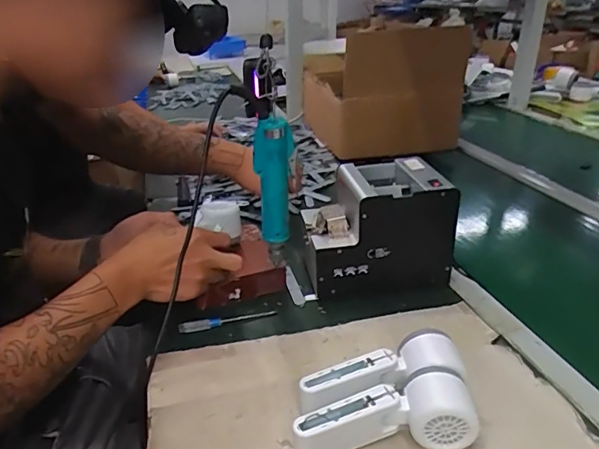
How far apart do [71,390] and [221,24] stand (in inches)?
20.61

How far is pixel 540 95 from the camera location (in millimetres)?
1591

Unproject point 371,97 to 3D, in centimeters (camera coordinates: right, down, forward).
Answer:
(15.1, -27.3, 109.1)

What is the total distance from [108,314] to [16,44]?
363mm

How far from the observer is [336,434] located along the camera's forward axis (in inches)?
18.19

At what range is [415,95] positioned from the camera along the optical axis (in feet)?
3.608

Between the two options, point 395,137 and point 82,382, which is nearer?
point 82,382

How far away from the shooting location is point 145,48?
25.89 inches

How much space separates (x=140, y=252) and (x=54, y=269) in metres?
0.248

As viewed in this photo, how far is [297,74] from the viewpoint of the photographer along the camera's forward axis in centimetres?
132.6

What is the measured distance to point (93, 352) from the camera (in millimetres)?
715

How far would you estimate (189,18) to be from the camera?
23.69 inches

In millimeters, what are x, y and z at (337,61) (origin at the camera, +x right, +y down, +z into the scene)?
(102, -445, 1379)

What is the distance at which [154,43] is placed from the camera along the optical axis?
65.7 centimetres

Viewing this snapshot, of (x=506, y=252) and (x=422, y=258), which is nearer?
(x=422, y=258)

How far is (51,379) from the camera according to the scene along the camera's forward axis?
458mm

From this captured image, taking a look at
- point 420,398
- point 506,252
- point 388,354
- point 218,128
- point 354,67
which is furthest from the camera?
point 506,252

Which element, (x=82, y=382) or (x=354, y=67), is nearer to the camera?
(x=82, y=382)

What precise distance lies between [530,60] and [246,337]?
4.145ft

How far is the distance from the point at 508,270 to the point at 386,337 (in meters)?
1.147

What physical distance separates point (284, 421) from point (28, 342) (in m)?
0.254

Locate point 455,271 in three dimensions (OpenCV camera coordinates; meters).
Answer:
(0.208, 0.064, 0.695)

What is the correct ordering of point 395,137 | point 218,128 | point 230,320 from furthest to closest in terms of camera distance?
1. point 218,128
2. point 395,137
3. point 230,320
